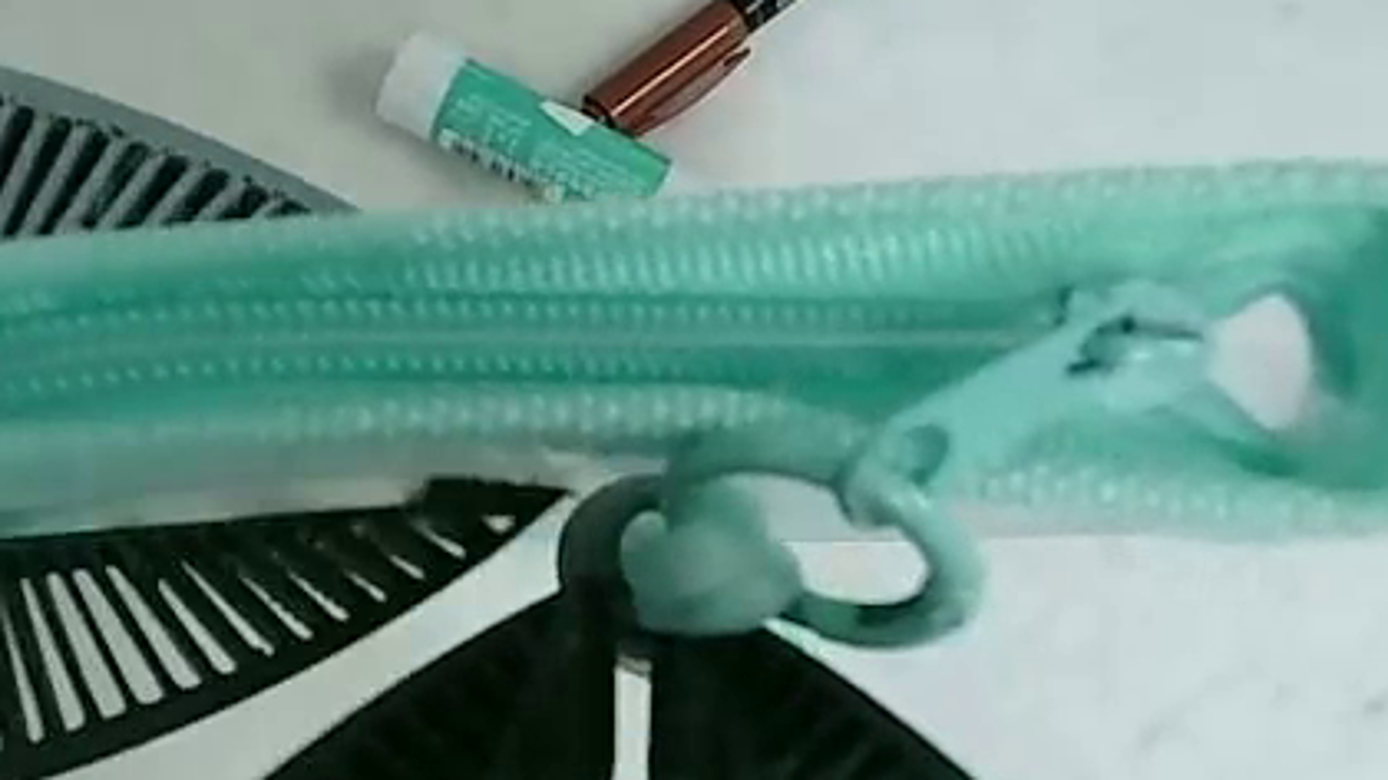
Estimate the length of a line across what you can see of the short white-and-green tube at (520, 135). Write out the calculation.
Physical size ~ 1.8 cm
Edges: (502, 176), (540, 95)
Size in pixels = sqrt((540 - 502)**2 + (176 - 95)**2) = 89 px
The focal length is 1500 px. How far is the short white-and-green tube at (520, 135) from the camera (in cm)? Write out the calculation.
Depth = focal length * physical size / size in pixels = 1500 * 1.8 / 89 = 30.3 cm
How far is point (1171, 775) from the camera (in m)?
0.327
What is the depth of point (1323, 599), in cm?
33.7
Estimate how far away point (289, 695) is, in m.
0.298
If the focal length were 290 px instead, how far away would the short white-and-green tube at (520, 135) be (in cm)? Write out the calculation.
Depth = focal length * physical size / size in pixels = 290 * 1.8 / 89 = 5.9 cm
